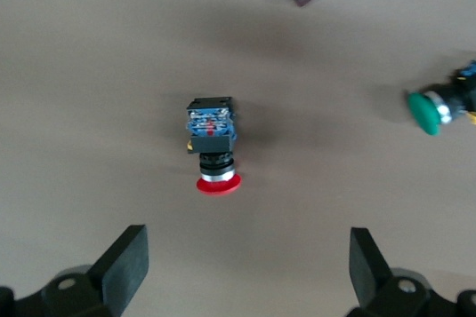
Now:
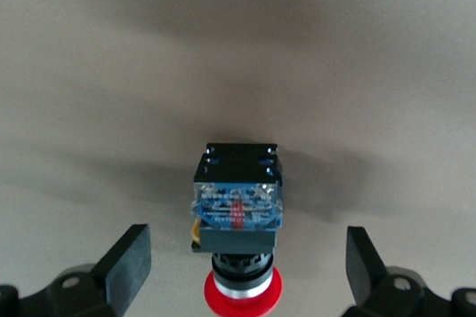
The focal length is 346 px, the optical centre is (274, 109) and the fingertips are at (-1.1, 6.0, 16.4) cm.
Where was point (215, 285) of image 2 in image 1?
[201, 177]
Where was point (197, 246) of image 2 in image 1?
[190, 151]
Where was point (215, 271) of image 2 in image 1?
[201, 167]
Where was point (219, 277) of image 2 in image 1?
[203, 170]
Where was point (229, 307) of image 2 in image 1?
[210, 188]
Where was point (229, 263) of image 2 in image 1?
[207, 159]
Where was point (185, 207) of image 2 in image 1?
[184, 139]
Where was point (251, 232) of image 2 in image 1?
[217, 137]
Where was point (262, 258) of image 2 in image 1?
[226, 157]
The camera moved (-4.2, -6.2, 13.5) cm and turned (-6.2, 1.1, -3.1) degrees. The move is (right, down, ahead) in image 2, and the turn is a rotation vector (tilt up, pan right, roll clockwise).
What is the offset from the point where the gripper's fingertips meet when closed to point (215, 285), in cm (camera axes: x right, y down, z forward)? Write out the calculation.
In image 1: (201, 177)
Lens distortion: small
With the camera's turn undone = (201, 177) rotated by (6.2, -1.1, 3.1) degrees = (193, 135)
Disparity in y = 135 - 285 = -150 px
Pixels from centre = 135 - 109 = 26 px
Depth = (focal length * move down - pixels from centre * move ahead) / disparity = (346 * (-6.2) - 26 * 13.5) / (-150) = (-2145.2 - 351) / (-150) = -2496.2 / (-150) = 16.6 cm
Right of the camera = (x - centre x) * depth / focal length = (215 - 274) * 16.6 / 346 = -2.8 cm
Down from the camera = (y - centre y) * depth / focal length = (285 - 109) * 16.6 / 346 = 8.4 cm
Offset = (right, down, depth) - fingertips = (-2.8, 8.4, 16.6) - (-1.1, 6.0, 16.4) = (-1.7, 2.4, 0.2) cm
Is that point where the fingertips would close? no
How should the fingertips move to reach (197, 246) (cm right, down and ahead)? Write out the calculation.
In image 1: (190, 151)
Lens distortion: small
With the camera's turn undone = (190, 151) rotated by (6.2, -1.1, 3.1) degrees = (182, 109)
Disparity in y = 109 - 246 = -137 px
Pixels from centre = 109 - 109 = 0 px
Depth = (focal length * move down - pixels from centre * move ahead) / disparity = (346 * (-6.2) - 0 * 13.5) / (-137) = (-2145.2 - 0) / (-137) = -2145.2 / (-137) = 15.7 cm
Right of the camera = (x - centre x) * depth / focal length = (197 - 274) * 15.7 / 346 = -3.5 cm
Down from the camera = (y - centre y) * depth / focal length = (246 - 109) * 15.7 / 346 = 6.2 cm
Offset = (right, down, depth) - fingertips = (-3.5, 6.2, 15.7) - (-1.1, 6.0, 16.4) = (-2.4, 0.2, -0.7) cm
Is that point where the fingertips would close? maybe
